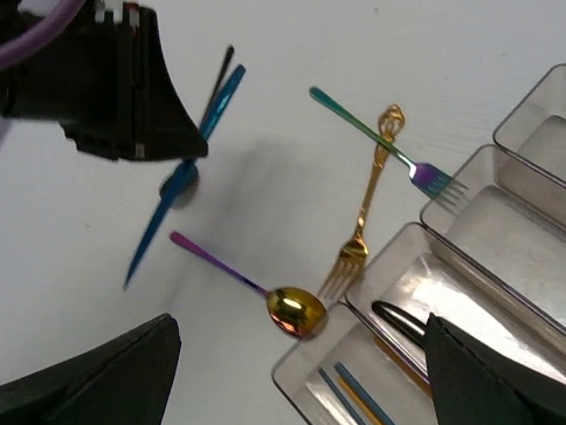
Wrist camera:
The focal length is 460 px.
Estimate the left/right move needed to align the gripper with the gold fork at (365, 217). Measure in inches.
1.8 in to the right or so.
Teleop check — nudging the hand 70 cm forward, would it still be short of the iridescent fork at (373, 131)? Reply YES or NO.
NO
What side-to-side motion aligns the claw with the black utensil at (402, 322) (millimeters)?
Best guess: 72 mm to the right.
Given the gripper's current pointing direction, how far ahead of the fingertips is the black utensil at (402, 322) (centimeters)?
12.4 cm.
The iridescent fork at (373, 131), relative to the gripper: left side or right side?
Pretty sure it's right.
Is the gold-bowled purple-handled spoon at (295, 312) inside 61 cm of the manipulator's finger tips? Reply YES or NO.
YES
